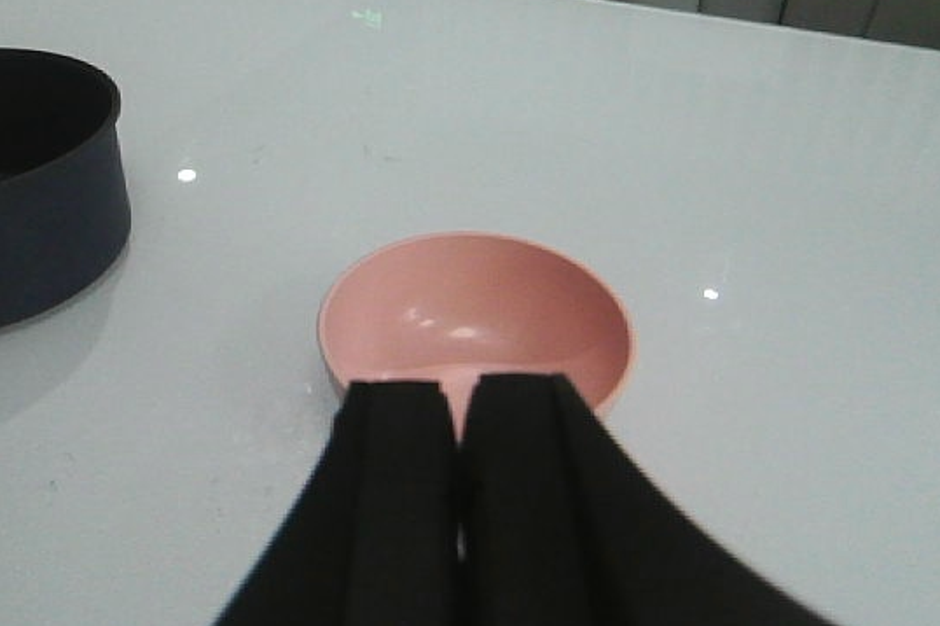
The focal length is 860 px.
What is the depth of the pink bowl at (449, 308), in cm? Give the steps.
Physical size ≈ 13.3 cm
Edge pixels: (321, 341), (625, 315)
Size in pixels = √((625 - 321)² + (341 - 315)²) = 305 px
Distance from the camera = focal length × physical size / size in pixels = 860 × 13.3 / 305 = 37.5 cm
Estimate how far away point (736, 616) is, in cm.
6.8
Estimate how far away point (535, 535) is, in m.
0.085
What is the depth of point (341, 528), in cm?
8.3
